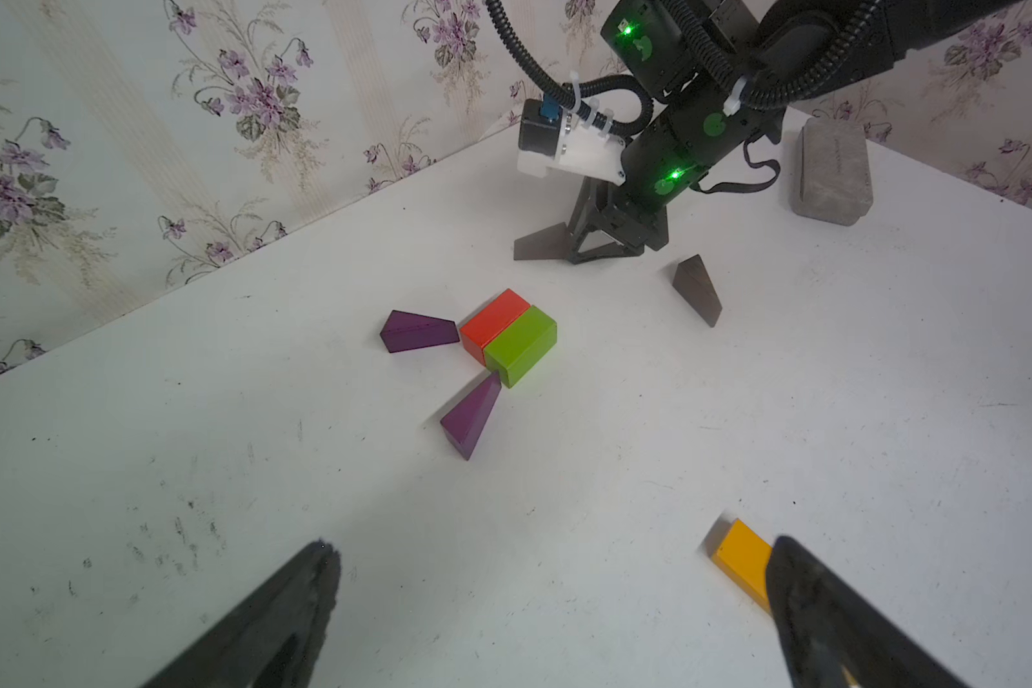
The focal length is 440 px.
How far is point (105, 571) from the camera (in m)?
0.291
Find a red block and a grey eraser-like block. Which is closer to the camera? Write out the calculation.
Red block: at (509, 306), depth ≈ 38.3 cm
Grey eraser-like block: at (831, 196), depth ≈ 46.9 cm
Compare the depths: 38.3 < 46.9
Closer: red block
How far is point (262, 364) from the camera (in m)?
0.385
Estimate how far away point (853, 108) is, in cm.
65.9
